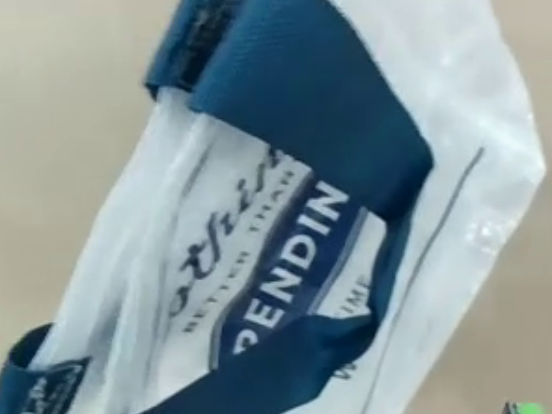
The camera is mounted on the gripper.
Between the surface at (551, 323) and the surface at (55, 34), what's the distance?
I'd say 462 mm.

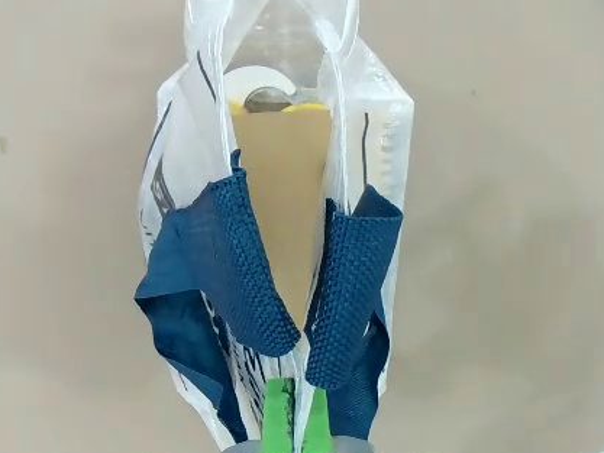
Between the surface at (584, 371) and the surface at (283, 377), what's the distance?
I'd say 442 mm.

